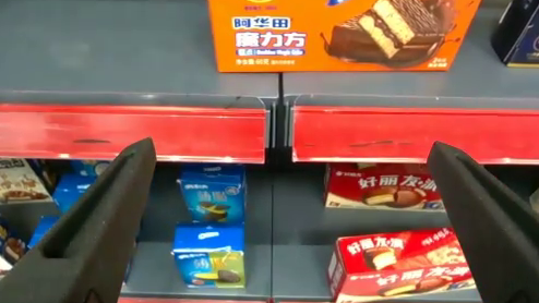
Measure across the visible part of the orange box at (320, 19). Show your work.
Real size ≈ 17.0 cm
Edge pixels: (211, 19), (471, 19)
Size in pixels = 471 − 211 = 260 px
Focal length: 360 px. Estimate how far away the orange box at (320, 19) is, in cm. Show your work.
Depth = focal length × real size ÷ size in pixels = 360 × 17.0 ÷ 260 = 23.5 cm
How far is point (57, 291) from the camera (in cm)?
6.8
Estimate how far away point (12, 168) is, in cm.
57.1
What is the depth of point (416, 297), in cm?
52.1
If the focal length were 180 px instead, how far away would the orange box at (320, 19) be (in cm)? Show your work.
Depth = focal length × real size ÷ size in pixels = 180 × 17.0 ÷ 260 = 11.8 cm
